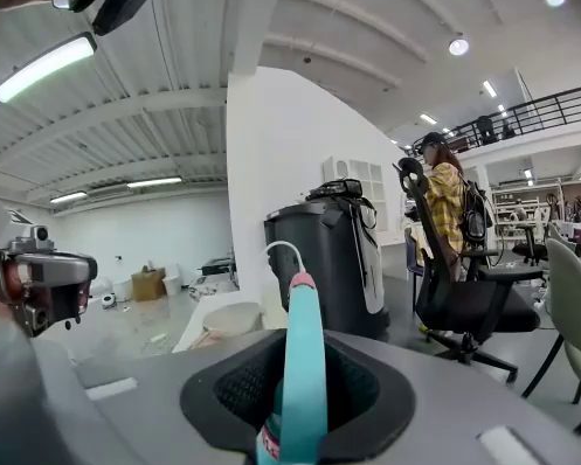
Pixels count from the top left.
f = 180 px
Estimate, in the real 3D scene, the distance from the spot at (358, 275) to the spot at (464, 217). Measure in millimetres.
822 mm

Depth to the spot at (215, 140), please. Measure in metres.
2.829 m

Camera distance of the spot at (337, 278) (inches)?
39.3 in

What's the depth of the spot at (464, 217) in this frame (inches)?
33.4 in

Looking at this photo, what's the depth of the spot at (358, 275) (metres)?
1.054 m

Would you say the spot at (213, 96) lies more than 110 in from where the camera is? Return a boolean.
False

